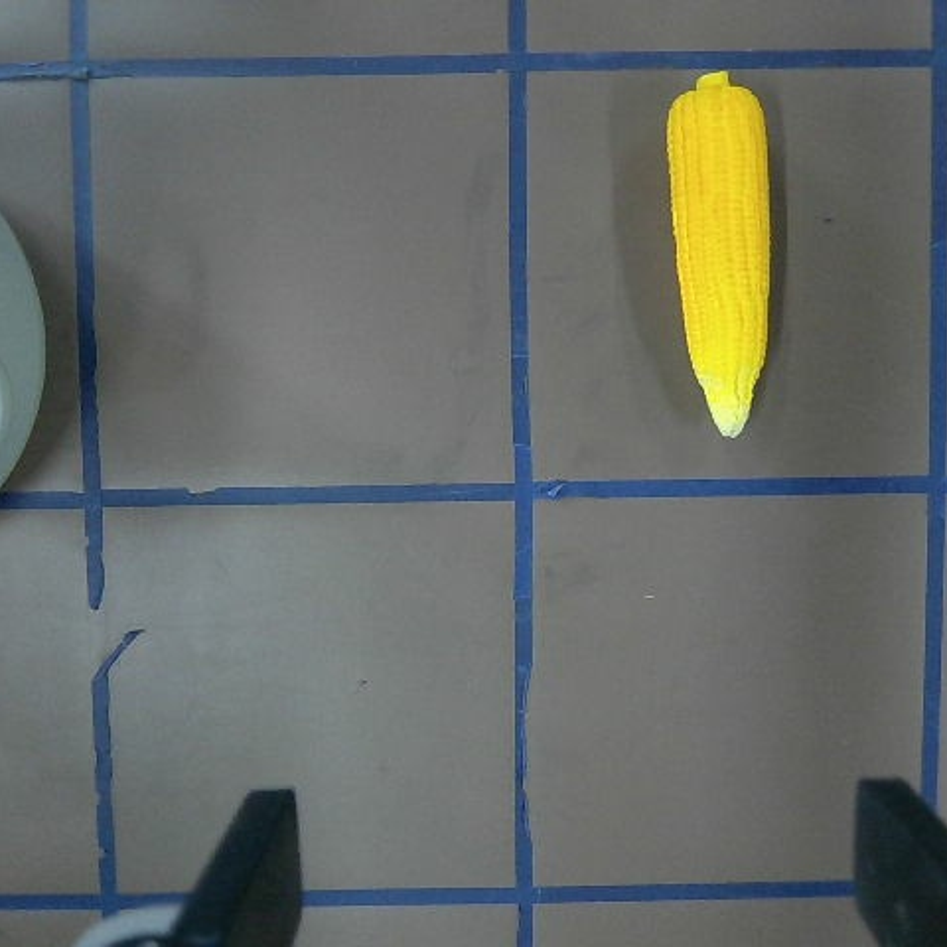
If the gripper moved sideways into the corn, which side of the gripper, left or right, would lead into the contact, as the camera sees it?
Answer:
right
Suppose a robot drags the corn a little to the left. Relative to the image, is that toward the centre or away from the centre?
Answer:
toward the centre
